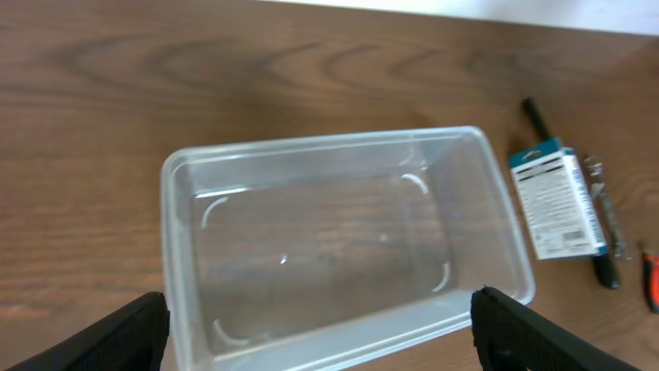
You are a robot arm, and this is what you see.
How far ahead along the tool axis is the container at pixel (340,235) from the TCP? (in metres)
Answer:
The container at pixel (340,235) is 0.248 m ahead.
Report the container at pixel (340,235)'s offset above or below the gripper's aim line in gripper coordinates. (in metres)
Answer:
The gripper should go 0.146 m down.
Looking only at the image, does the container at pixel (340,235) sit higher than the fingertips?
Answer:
Yes.
